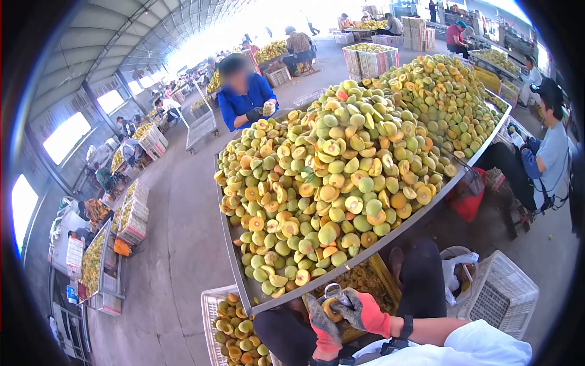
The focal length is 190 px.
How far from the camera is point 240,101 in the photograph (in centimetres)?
125.7

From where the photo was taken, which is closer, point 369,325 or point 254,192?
point 369,325

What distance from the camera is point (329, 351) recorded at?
285 millimetres

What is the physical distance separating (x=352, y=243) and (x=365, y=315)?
27.0 centimetres

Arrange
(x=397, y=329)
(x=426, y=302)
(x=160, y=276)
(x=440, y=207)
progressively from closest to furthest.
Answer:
(x=397, y=329)
(x=426, y=302)
(x=440, y=207)
(x=160, y=276)

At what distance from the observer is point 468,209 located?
33.37 inches

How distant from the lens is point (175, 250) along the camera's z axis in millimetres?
1360

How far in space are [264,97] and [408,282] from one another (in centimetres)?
143.0

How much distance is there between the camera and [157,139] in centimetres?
260.5

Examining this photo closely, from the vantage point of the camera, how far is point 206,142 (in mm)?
2369

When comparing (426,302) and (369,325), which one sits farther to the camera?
(426,302)

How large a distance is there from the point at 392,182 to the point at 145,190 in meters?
3.093

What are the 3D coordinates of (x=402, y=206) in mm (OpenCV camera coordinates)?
(352, 53, 569)

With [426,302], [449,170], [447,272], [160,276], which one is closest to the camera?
[426,302]

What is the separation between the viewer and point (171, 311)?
981 mm

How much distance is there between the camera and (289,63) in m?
2.783

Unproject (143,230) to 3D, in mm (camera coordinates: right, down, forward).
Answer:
(-1840, 467, 1622)

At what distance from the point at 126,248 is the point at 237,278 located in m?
2.024

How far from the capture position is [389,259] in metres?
0.869

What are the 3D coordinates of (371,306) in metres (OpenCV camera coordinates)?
(0.153, 0.242, 0.316)

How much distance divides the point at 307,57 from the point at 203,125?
2.088m

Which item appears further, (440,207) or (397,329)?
(440,207)

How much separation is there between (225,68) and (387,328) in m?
1.471
